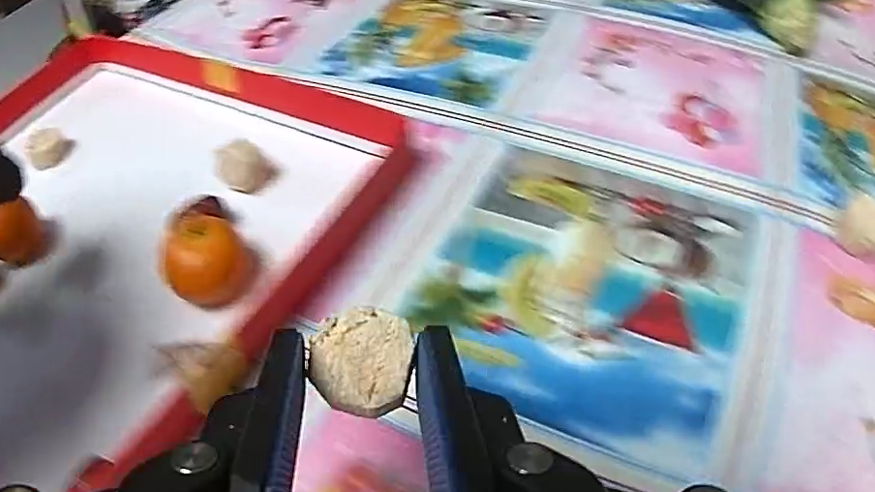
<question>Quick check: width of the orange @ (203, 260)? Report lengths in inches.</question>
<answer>Approximately 1.4 in</answer>
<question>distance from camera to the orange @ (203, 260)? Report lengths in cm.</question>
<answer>Approximately 21.2 cm</answer>
